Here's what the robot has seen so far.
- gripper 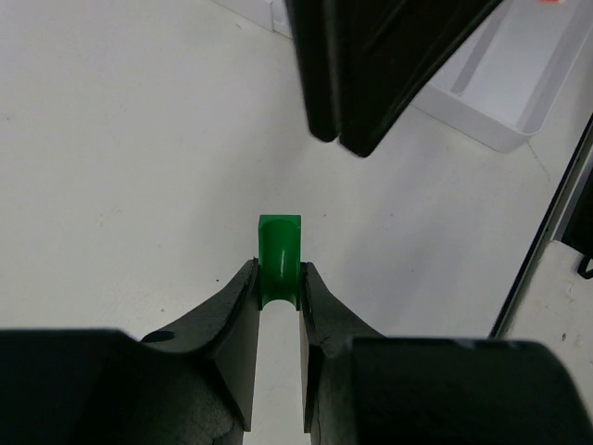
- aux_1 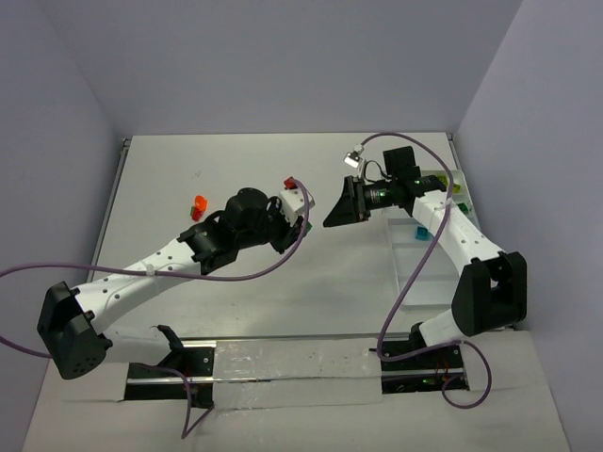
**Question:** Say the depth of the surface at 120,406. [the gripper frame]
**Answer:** Around 3.0 centimetres

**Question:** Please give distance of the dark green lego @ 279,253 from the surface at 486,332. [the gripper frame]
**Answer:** Around 29.5 centimetres

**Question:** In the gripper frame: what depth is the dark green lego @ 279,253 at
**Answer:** Around 13.8 centimetres

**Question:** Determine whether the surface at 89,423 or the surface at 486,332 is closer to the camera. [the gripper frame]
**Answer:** The surface at 89,423

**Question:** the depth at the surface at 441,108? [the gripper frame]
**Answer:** Around 37.8 centimetres

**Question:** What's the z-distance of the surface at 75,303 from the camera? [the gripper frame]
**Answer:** Around 35.1 centimetres

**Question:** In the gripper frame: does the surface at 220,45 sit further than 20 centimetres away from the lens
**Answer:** Yes

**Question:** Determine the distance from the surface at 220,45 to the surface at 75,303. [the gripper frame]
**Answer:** Around 32.0 centimetres

